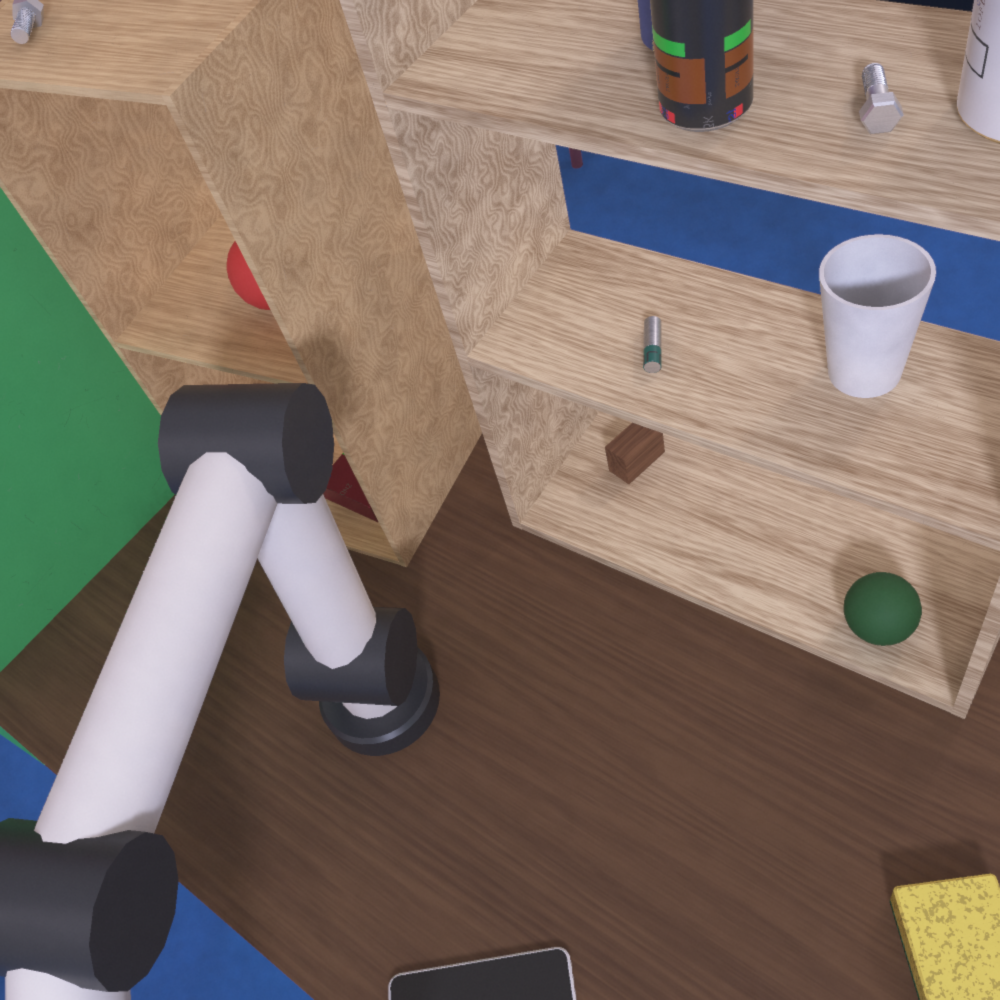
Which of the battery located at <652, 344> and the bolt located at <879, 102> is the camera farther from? the battery
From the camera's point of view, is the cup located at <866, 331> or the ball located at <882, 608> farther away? the ball
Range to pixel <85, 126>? 0.858 m
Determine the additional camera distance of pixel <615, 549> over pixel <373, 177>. 0.165 m
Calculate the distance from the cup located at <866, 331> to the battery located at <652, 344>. 0.174 m
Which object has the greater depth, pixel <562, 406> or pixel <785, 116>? pixel <562, 406>
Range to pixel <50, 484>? 1.055 m
